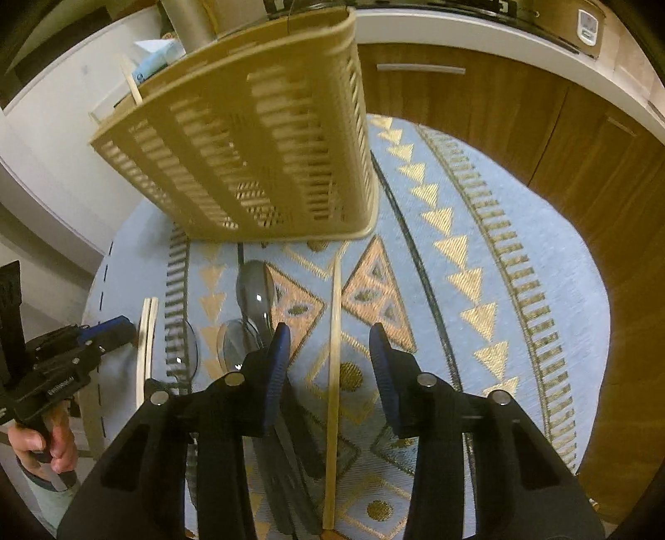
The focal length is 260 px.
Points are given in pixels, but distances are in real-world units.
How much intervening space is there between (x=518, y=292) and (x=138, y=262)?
14.59 inches

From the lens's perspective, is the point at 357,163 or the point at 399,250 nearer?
the point at 357,163

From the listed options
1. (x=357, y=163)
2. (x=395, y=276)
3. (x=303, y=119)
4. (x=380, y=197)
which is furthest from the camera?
(x=380, y=197)

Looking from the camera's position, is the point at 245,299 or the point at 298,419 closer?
the point at 298,419

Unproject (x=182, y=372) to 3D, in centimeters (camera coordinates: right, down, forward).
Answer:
(-12.2, 8.4, 17.4)

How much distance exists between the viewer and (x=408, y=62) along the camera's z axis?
0.925ft

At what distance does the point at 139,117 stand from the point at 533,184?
0.719m

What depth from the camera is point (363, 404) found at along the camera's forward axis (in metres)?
0.143

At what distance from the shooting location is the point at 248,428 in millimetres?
64

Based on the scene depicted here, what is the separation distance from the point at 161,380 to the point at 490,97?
0.595 metres

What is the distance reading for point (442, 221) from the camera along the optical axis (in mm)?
180

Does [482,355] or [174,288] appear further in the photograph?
[174,288]

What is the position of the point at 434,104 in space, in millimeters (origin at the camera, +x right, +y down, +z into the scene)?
(178, -288, 348)

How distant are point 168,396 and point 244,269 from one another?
0.465ft

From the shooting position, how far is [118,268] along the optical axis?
0.805ft

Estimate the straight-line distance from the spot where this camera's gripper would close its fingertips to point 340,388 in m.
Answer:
0.043

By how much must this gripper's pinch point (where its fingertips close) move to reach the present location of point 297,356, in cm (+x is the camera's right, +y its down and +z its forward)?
(-2.4, 2.1, 3.4)

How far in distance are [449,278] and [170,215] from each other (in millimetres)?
233

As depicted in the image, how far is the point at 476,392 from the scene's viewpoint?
13.0cm

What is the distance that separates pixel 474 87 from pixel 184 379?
548 mm

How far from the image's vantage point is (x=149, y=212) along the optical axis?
0.269 m

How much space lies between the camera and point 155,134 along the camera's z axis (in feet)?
0.324

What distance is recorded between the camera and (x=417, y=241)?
178 mm

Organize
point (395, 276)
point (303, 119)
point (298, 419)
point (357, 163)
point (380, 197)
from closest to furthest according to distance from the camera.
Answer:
point (303, 119), point (357, 163), point (298, 419), point (395, 276), point (380, 197)

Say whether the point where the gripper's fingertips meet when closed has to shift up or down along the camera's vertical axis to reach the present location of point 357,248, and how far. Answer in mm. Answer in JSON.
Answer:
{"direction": "up", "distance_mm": 53}

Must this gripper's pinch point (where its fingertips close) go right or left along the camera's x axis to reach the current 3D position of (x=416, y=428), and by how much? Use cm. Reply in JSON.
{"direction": "right", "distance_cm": 2.4}

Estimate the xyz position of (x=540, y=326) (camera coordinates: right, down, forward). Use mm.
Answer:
(149, 40, 134)
